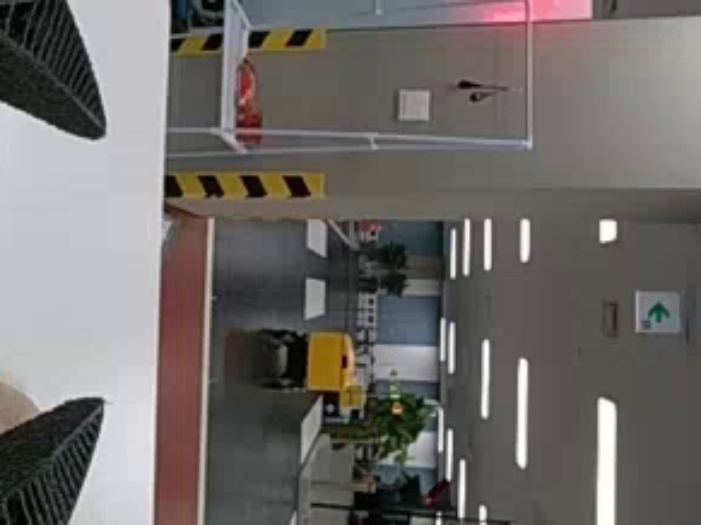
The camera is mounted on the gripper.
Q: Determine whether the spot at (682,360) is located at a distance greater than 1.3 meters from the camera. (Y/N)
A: Y
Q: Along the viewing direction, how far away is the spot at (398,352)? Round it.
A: approx. 11.8 meters
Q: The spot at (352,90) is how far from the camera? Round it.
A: approx. 2.2 meters
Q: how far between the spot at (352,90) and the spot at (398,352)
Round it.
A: approx. 10.1 meters
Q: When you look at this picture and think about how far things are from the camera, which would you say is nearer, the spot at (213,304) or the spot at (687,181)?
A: the spot at (687,181)
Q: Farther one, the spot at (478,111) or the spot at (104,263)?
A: the spot at (478,111)
